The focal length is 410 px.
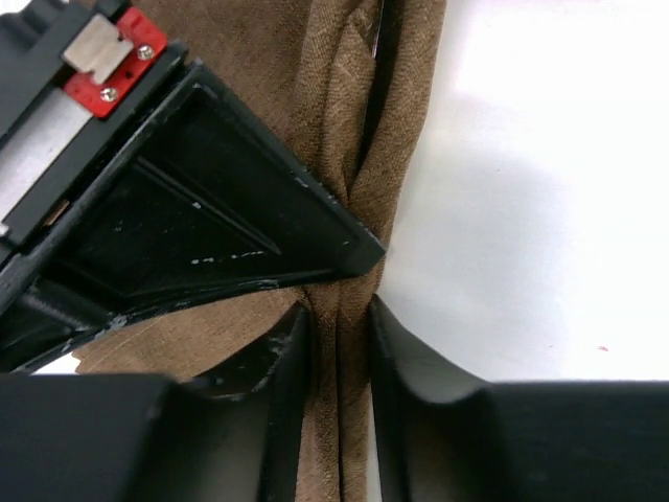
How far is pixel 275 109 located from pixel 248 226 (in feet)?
0.252

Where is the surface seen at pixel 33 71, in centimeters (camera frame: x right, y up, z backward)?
(-5.1, 3.0, -6.8)

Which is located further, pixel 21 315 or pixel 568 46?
pixel 568 46

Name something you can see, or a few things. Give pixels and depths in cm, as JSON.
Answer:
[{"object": "napkin", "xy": [345, 94], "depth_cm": 12.7}]

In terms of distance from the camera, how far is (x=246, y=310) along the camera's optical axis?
0.184 m

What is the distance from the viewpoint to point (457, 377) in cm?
7.8

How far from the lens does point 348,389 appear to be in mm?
148

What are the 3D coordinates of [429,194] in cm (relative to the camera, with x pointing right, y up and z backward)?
(2.9, 1.9, -13.4)

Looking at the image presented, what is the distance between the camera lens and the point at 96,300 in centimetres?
9.4

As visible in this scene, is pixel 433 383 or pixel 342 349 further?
pixel 342 349

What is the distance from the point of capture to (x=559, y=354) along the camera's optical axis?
0.120 m

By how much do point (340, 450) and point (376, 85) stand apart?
0.435ft

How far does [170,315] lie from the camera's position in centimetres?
20.8

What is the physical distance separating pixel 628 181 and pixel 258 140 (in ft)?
0.310

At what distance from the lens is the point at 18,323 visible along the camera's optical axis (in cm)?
8.7

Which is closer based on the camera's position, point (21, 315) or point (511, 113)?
point (21, 315)

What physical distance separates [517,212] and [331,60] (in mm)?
74

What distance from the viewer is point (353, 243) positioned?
0.124 meters
